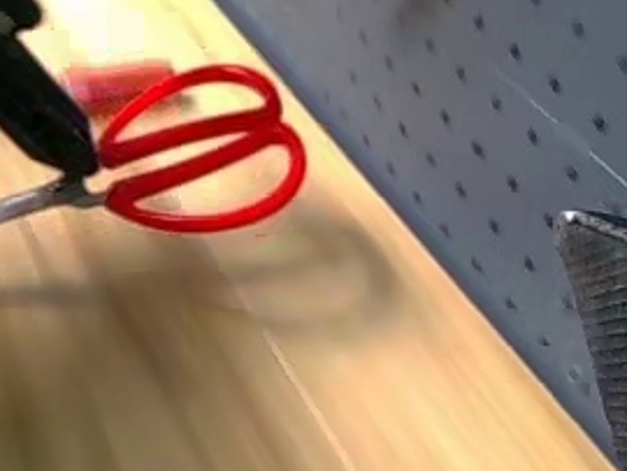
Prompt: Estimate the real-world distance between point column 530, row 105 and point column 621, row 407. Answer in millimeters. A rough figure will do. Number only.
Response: 290

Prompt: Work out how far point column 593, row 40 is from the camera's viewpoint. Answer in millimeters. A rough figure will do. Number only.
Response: 339

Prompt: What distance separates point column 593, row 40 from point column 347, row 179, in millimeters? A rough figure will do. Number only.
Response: 172

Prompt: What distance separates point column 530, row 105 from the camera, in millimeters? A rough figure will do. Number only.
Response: 377

